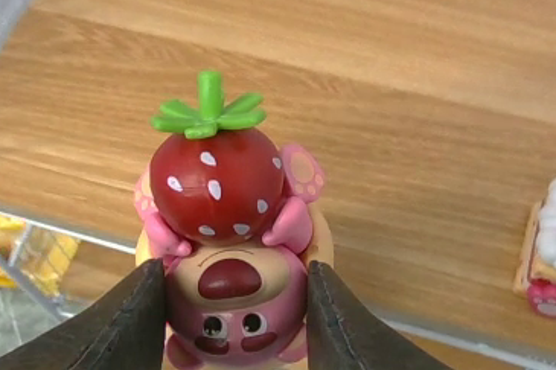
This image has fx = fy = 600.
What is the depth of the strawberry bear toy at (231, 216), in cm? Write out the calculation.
Actual size ≈ 6.1 cm
Edge pixels: (225, 101), (239, 369)
Size in the image = √((239 - 225)² + (369 - 101)²) = 268 px
Distance = focal length · actual size / size in the image = 600 · 6.1 / 268 = 13.7 cm
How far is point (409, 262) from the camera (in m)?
0.213
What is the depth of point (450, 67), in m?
0.252
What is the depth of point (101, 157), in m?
0.233
